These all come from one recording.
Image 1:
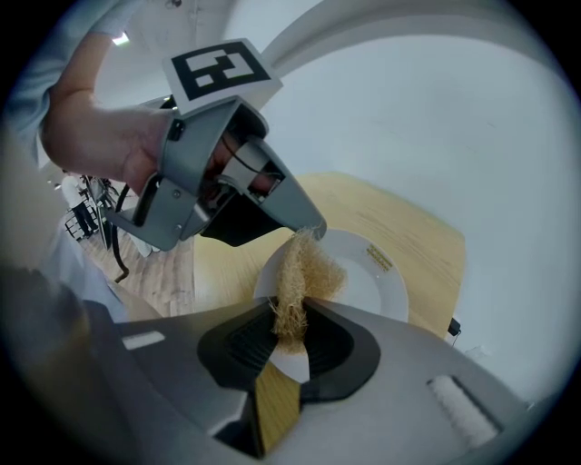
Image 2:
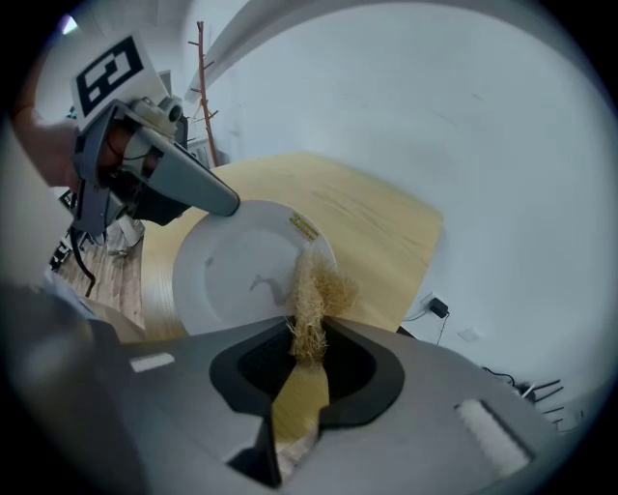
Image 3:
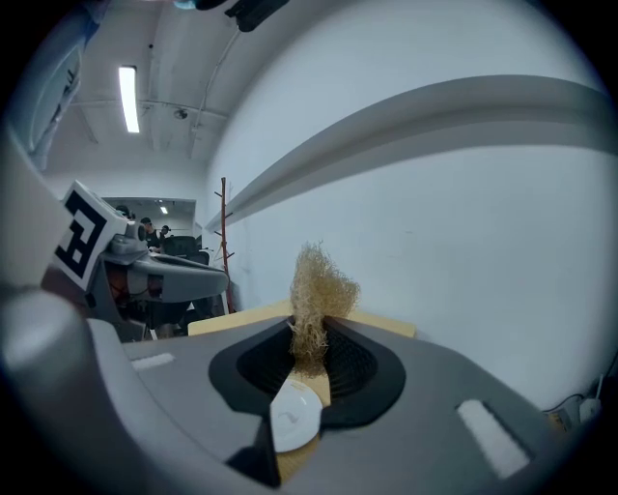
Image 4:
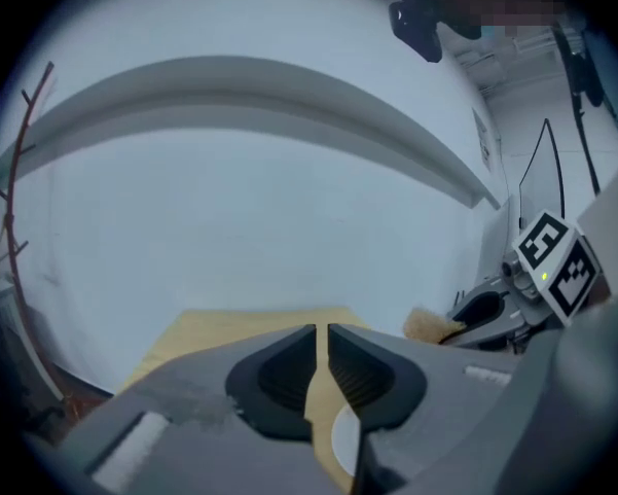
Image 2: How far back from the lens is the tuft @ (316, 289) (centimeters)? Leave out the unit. 10.6
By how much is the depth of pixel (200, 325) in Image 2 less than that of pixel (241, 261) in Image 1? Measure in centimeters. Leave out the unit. 7.0
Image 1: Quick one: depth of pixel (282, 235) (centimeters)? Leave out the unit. 22.8
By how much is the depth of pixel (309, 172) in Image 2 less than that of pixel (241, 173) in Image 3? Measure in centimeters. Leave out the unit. 70.3
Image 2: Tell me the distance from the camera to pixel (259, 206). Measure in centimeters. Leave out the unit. 14.1
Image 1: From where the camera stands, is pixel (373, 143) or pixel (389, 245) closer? pixel (389, 245)
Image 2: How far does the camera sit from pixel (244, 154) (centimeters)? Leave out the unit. 101.3
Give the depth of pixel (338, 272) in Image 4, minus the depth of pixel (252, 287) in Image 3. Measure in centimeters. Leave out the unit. -80.0
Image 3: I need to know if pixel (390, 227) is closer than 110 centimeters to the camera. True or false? true
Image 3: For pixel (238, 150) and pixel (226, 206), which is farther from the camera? pixel (226, 206)
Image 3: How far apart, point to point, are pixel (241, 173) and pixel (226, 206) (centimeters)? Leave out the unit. 51.6
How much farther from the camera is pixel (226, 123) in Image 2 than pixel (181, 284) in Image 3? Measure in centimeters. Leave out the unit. 91.5
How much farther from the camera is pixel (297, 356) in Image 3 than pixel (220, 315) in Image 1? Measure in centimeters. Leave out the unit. 2.5
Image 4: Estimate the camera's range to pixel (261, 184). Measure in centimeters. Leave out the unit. 44.8
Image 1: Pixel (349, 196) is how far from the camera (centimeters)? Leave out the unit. 36.3
